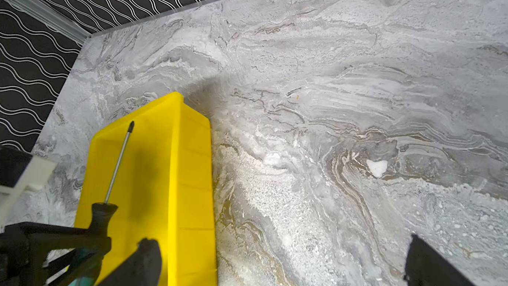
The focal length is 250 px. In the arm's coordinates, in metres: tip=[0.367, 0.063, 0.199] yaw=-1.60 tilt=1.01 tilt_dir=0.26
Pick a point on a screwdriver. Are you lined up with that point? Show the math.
Screwdriver: at (83, 282)
Spot straight below the gripper: (361, 252)
Offset right in the image: about -0.307 m
Offset up in the image: about -0.028 m
Image right, in the arm's axes = (cos(yaw), sin(yaw)) = (cos(-1.60), sin(-1.60)) = (-0.029, -1.000)
Image up, in the arm's axes = (-sin(yaw), cos(yaw)) = (1.000, -0.029)
Move = offset right * image right + offset up * image up = -0.307 * (-0.029, -1.000) + (-0.028) * (1.000, -0.029) = (-0.019, 0.308) m
New position = tip + move = (0.367, 0.063) + (-0.019, 0.308) = (0.348, 0.371) m
Distance to move = sqrt((-0.019)^2 + 0.308^2) = 0.309 m
Lined up (within 0.02 m)? 0.309 >= 0.02, so no
